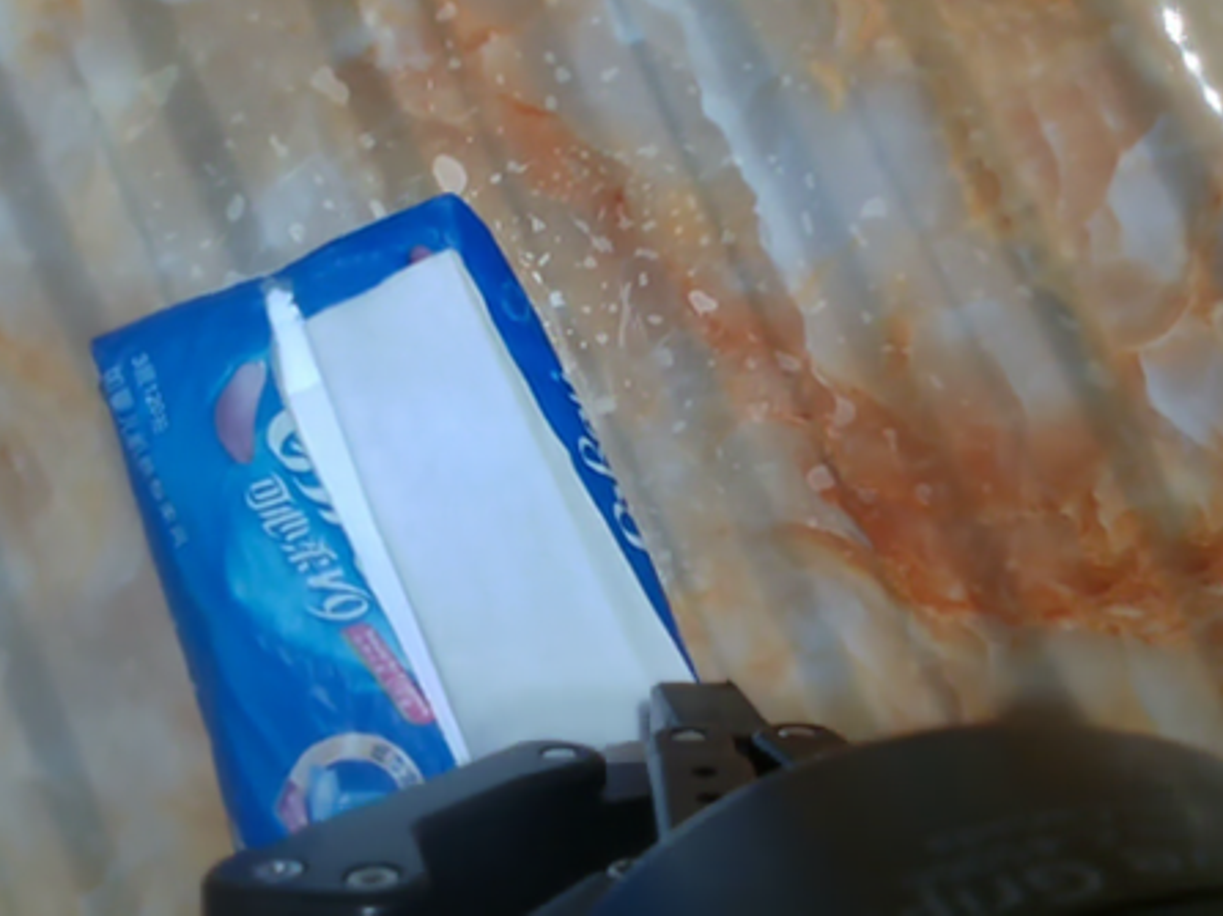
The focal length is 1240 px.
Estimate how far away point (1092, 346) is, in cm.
31.2
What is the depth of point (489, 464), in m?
0.25
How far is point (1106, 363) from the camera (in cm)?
31.2
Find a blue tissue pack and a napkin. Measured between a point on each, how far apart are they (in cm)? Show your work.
Blue tissue pack: pixel (256, 588), depth ≈ 24.8 cm
Napkin: pixel (489, 522), depth ≈ 25.2 cm
Gap in the image plane ≈ 4.8 cm
Depth gap = 25.2 - 24.8 = 0.4 cm
Distance = sqrt(gap in the image plane^2 + depth gap^2) = sqrt(4.8^2 + 0.4^2) = 4.8 cm
